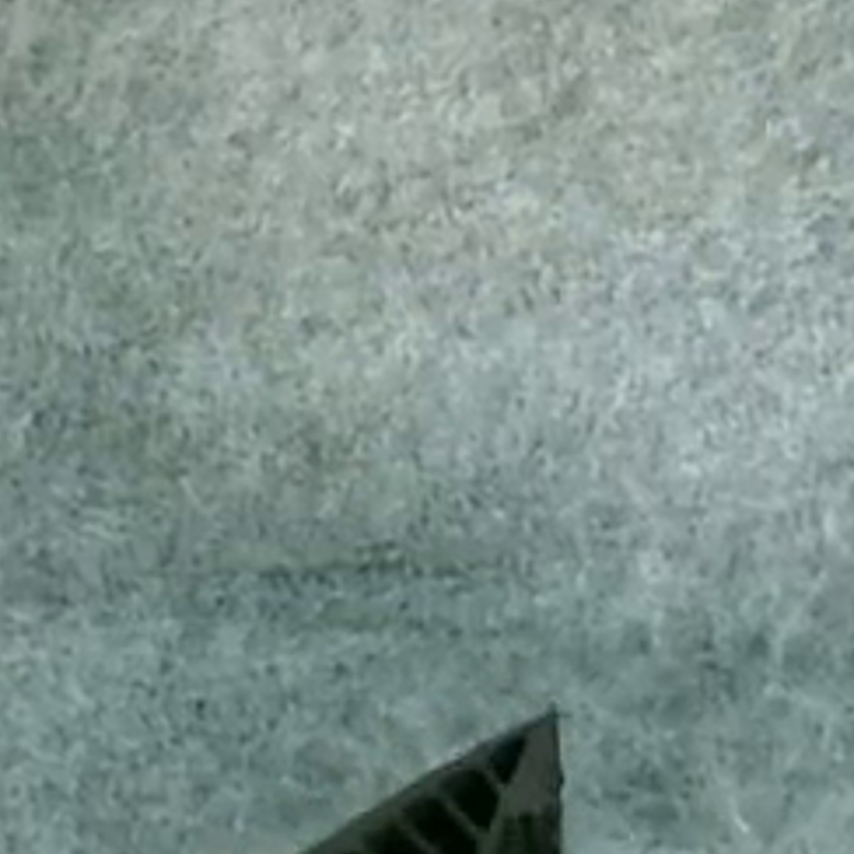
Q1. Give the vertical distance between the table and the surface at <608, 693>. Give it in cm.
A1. 0.0 cm

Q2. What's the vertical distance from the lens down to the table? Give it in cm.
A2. 16.7 cm

